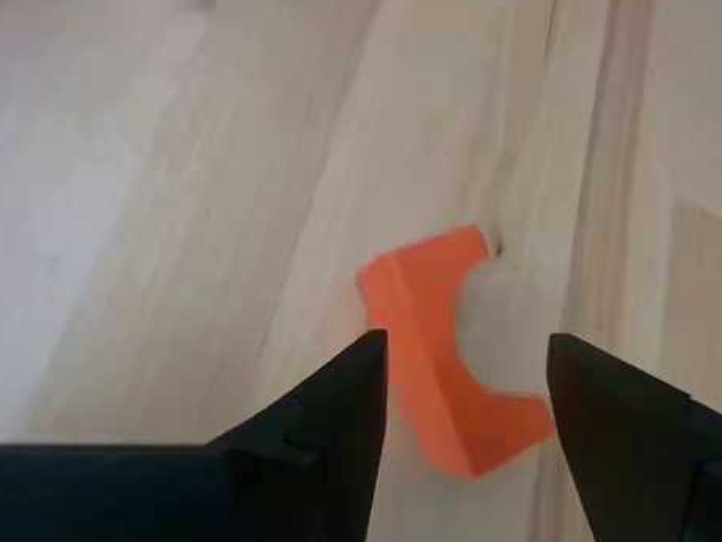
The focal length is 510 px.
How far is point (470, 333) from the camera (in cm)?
16.6
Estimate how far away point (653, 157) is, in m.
0.22
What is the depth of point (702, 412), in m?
0.07
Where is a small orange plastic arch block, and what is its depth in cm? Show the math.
Location: (476, 423)
Edge pixels: (412, 244), (495, 466)
Span in the image = sqrt((495 - 412)**2 + (466 - 244)**2) = 237 px
Actual span ~ 6.0 cm
Depth = focal length * actual span / span in the image = 510 * 6.0 / 237 = 12.9 cm
